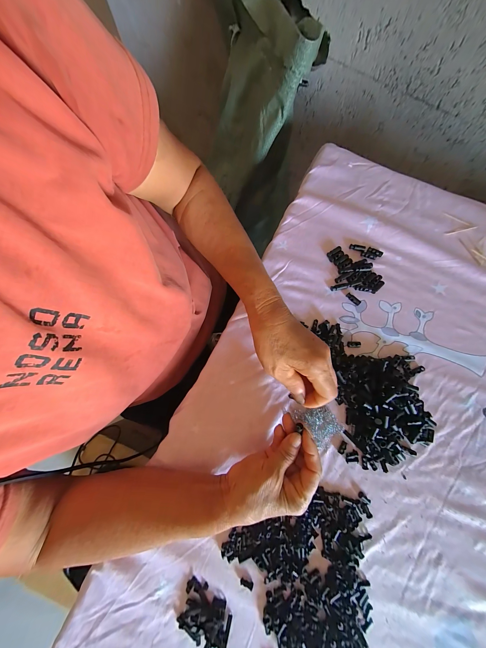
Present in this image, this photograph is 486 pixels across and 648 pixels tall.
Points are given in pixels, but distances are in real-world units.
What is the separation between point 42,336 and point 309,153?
2.826 ft

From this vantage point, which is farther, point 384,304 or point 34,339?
point 384,304

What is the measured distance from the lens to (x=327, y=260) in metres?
0.367

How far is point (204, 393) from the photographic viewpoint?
1.078ft

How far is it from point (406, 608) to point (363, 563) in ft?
0.232

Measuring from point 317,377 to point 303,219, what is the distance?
283 millimetres

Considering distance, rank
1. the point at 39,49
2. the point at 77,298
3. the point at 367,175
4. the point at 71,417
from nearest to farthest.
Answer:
the point at 39,49 < the point at 77,298 < the point at 71,417 < the point at 367,175

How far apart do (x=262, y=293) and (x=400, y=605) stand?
16.92 inches

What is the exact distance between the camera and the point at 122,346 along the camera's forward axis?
0.243m

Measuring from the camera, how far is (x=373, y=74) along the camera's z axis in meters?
0.495

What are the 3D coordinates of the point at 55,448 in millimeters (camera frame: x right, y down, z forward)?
(-211, 141, 246)

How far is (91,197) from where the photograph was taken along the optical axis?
15.6cm

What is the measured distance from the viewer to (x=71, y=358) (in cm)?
18.7

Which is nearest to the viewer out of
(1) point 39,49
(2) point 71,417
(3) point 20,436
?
(1) point 39,49

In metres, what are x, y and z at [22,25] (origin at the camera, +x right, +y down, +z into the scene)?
(-0.113, -0.153, 0.112)

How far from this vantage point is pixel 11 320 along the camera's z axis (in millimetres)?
143

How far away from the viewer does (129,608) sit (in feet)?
0.906

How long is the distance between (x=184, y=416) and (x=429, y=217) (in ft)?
1.728

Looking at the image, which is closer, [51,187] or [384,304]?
[51,187]

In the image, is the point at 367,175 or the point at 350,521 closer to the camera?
the point at 350,521

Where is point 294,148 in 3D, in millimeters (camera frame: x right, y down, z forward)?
(166, -568, 705)

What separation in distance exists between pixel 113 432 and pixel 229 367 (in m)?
0.434

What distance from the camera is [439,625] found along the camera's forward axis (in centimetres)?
27.4
